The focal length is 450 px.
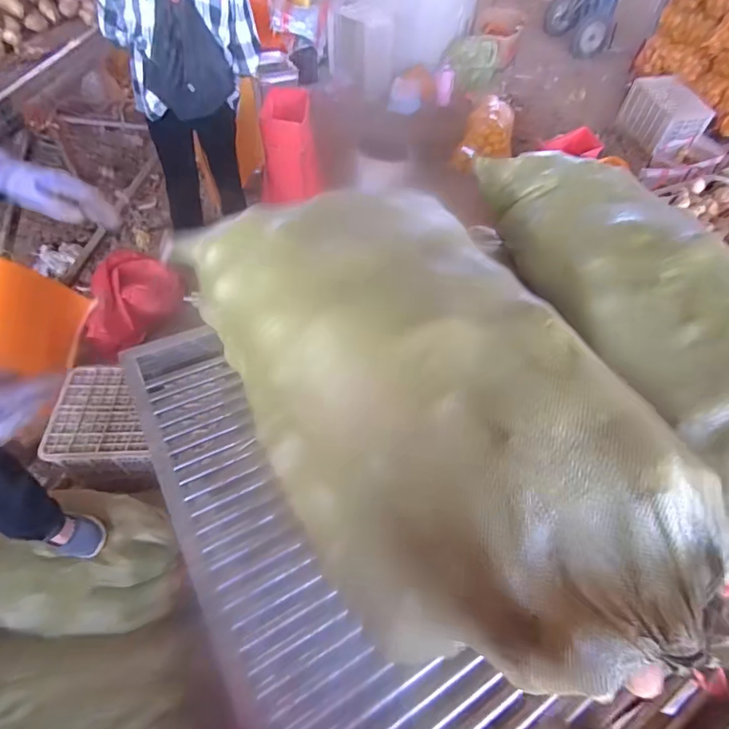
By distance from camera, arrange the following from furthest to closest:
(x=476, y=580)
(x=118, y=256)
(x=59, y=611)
(x=118, y=256)
(x=59, y=611)
(x=476, y=580)

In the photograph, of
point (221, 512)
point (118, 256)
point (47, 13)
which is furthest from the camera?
point (47, 13)

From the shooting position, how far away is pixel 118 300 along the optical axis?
5.872ft

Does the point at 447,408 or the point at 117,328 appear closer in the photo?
the point at 447,408

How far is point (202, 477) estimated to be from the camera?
0.77m

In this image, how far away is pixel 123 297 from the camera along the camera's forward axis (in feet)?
5.93

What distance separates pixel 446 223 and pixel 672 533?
0.47 m

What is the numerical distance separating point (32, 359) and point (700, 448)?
6.079ft

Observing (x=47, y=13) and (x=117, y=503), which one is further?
(x=47, y=13)

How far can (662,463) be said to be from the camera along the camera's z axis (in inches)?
15.63

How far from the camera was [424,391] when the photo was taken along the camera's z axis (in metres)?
0.43

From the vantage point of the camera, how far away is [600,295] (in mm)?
596

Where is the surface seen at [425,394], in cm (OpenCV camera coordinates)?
(6.2, 3.0, 43.3)

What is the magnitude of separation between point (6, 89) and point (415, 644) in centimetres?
196.8

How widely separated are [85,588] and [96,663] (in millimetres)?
170

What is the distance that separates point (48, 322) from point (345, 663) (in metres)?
1.52

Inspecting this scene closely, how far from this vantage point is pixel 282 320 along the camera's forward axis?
1.745ft

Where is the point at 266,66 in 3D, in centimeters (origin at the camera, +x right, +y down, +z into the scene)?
(-51.7, -159.4, 243.4)

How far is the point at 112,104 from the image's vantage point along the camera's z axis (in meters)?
2.05

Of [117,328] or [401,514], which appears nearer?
[401,514]

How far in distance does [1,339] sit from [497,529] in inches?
65.02

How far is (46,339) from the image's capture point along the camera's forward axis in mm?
1595

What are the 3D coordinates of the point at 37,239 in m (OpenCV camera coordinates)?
(-1.568, -0.599, 2.257)
